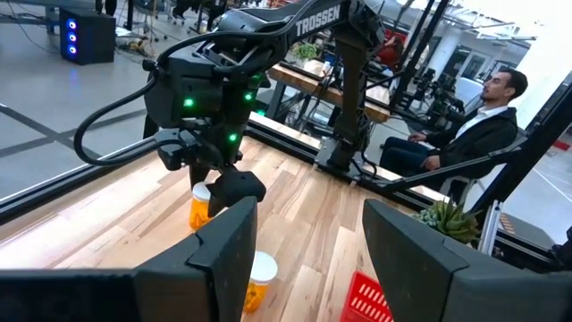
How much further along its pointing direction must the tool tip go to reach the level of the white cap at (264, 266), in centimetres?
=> 19.0
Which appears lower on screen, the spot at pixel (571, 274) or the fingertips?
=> The spot at pixel (571, 274)
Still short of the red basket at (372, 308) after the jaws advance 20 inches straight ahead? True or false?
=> False
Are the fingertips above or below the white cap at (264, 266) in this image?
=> Above
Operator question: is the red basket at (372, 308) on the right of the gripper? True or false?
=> True
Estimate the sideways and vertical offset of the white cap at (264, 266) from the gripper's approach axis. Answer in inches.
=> 1.5 left, 7.2 down
